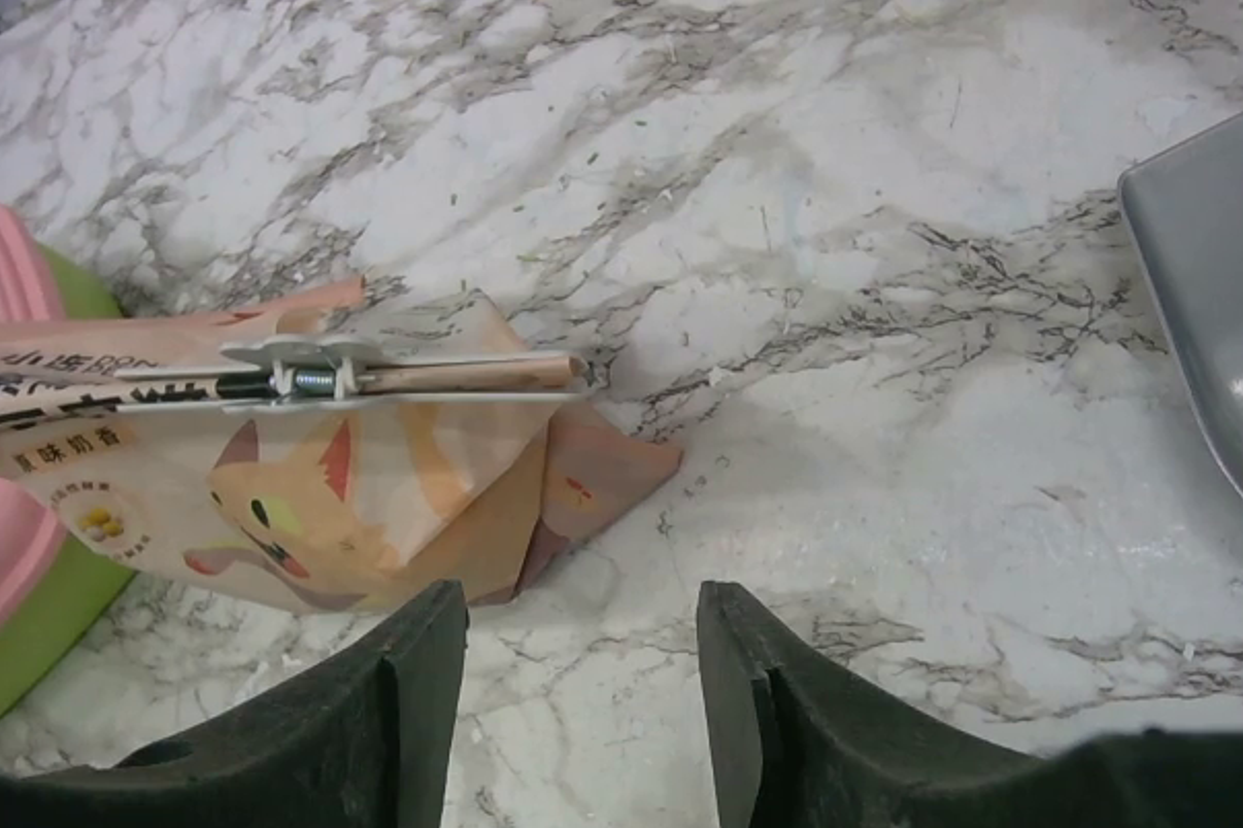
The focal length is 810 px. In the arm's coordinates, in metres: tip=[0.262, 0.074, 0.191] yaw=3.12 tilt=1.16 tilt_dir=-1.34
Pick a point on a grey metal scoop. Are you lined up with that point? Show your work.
Grey metal scoop: at (1198, 204)
Going straight down, the gripper lands at: (831, 632)
Gap right in the picture ≈ 0.131 m
Gap up in the picture ≈ 0.133 m
Picture right, in the arm's axes = (cos(yaw), sin(yaw)) = (cos(3.12), sin(3.12)) = (-1.000, 0.022)
Picture up, in the arm's axes = (-sin(yaw), cos(yaw)) = (-0.022, -1.000)
Move = gap right × picture right + gap up × picture up = 0.131 × (-1.000, 0.022) + 0.133 × (-0.022, -1.000) = (-0.134, -0.130) m
Target = tip + move = (0.262, 0.074) + (-0.134, -0.130) = (0.128, -0.056) m
Distance to move = √((-0.134)² + (-0.130)²) = 0.187 m
Lined up (within 0.02 m)? 0.187 ≥ 0.02, so no
